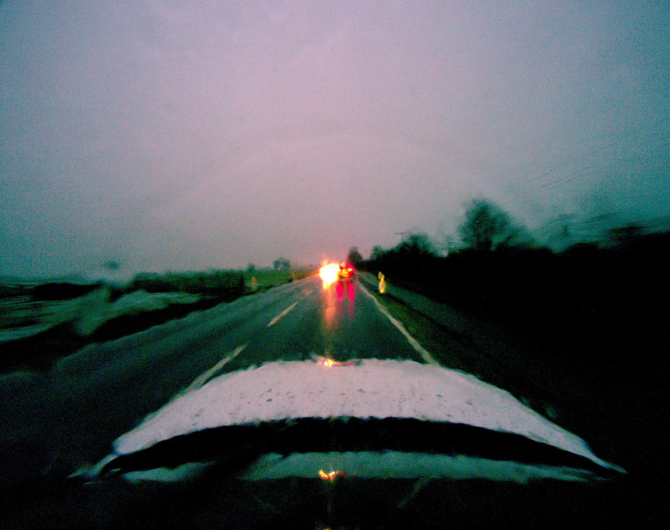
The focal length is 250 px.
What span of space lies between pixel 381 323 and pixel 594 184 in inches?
231

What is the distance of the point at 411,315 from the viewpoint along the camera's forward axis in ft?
26.5

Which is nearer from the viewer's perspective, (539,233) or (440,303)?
(539,233)

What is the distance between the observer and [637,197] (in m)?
5.39

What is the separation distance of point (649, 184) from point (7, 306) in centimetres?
4105

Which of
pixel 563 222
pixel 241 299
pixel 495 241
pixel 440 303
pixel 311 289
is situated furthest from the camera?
pixel 495 241

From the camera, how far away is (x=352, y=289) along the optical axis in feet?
80.1

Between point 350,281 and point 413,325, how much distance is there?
17628mm

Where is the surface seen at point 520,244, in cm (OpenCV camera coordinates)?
(627, -64, 867)

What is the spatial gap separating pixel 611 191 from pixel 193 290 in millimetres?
33562

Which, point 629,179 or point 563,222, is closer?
point 629,179

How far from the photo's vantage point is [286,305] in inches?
376

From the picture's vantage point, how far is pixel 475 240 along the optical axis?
18.6 metres

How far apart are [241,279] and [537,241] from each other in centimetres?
2306

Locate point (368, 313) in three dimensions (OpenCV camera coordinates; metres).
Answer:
(0.90, 1.56, 7.88)

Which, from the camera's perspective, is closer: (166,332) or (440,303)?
(166,332)

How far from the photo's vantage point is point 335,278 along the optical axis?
80.0 feet

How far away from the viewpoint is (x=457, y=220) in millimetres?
19820

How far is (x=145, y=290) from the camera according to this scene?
35.0 m

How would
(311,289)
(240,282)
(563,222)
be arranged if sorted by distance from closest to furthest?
(563,222) → (311,289) → (240,282)

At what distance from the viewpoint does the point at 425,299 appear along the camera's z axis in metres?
12.2

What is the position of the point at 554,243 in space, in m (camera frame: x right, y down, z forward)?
(6.85, -0.61, 7.99)

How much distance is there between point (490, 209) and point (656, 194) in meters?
13.3
